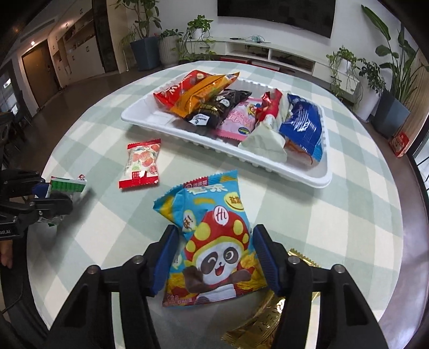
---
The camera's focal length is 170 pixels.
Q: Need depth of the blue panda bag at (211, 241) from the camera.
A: 9.4 centimeters
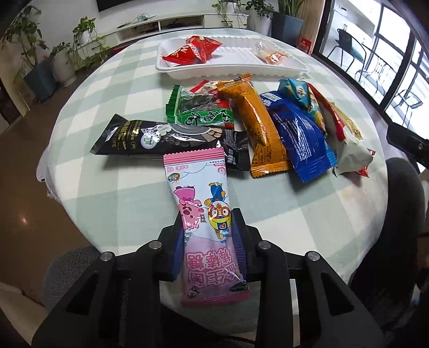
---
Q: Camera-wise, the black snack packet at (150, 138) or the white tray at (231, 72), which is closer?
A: the black snack packet
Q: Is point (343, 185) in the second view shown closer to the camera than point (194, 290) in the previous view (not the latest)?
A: nope
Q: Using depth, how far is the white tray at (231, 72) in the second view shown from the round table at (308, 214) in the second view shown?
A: 24.0 centimeters
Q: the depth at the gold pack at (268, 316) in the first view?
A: 8.1 centimeters
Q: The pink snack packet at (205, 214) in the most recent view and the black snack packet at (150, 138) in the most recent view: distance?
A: 8.4 centimeters
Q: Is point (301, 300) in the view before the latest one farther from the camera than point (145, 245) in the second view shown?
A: nope
